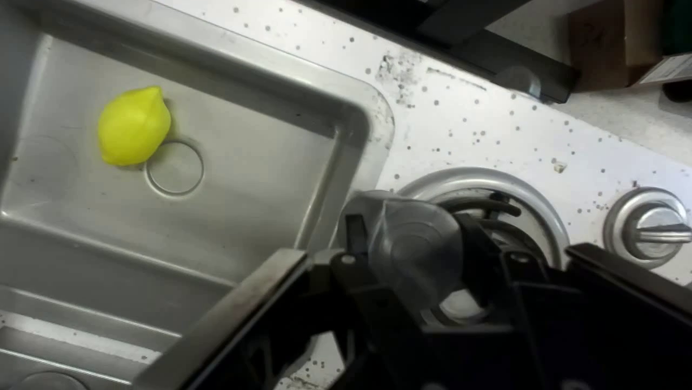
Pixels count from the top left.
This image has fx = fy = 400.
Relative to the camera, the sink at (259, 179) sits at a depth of 30 cm.
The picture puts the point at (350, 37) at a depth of 22 cm.
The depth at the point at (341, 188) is 25 cm.
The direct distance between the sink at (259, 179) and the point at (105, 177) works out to 11 cm.
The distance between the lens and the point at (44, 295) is 22 cm.
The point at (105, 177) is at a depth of 29 cm.
